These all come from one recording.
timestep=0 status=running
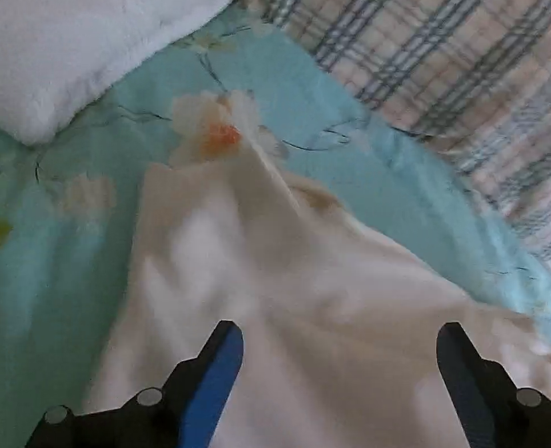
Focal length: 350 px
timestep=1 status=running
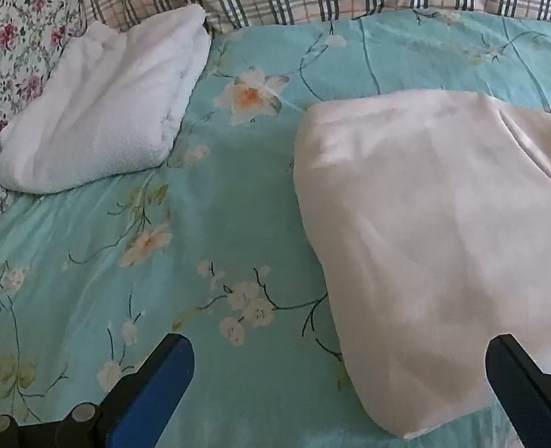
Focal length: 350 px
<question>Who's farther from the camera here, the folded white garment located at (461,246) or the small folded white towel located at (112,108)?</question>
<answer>The farther one is the small folded white towel.</answer>
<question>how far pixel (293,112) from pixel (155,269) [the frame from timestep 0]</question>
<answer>Looks like 0.218 m.</answer>
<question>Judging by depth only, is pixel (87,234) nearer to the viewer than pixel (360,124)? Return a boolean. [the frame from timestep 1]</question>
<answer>false</answer>
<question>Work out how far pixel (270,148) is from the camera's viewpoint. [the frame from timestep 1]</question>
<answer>It's about 0.400 m away.</answer>
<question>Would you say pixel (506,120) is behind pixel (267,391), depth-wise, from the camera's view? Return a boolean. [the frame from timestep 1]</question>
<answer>true</answer>
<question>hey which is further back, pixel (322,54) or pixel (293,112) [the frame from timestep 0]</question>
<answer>It would be pixel (322,54).</answer>
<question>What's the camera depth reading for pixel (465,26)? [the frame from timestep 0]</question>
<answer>It's roughly 0.313 m from the lens.</answer>
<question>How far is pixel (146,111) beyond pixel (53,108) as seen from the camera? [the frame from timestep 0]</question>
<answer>Something like 0.073 m.</answer>
